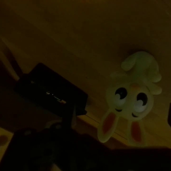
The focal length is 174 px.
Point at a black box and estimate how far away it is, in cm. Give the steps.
Location: (54, 85)
Opposite edges: (24, 74), (86, 113)
Size in pixels = √((86 − 24)² + (113 − 74)²) = 73 px
Actual size ≈ 17.1 cm
Depth = focal length × actual size ÷ size in pixels = 174 × 17.1 ÷ 73 = 40.8 cm
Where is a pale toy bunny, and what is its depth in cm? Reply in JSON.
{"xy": [130, 102], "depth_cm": 19.4}
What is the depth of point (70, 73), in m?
0.395
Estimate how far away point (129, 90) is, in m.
0.198
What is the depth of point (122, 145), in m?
0.665
